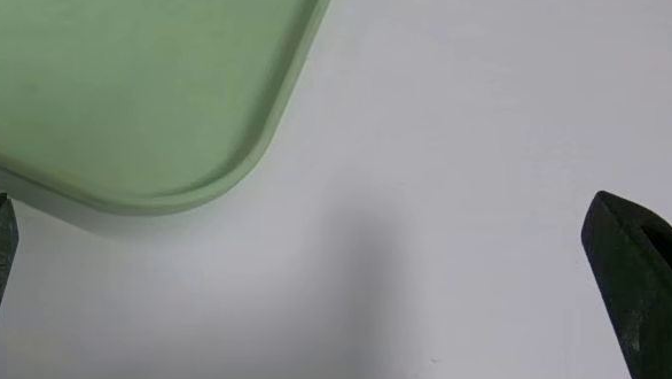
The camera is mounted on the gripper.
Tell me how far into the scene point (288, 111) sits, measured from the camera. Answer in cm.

21.3 cm.

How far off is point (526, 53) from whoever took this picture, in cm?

24.8 cm.

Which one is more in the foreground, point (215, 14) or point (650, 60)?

Point (215, 14).

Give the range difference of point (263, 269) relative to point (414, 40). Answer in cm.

-4.5 cm.

